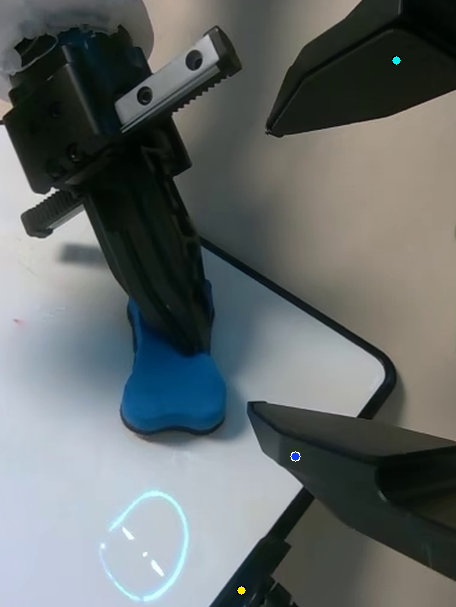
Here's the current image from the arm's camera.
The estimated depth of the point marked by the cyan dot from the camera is 3.4 in.
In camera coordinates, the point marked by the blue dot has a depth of 3.6 in.
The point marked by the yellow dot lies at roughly 4.1 in from the camera.
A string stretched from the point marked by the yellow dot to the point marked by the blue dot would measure 1.5 in.
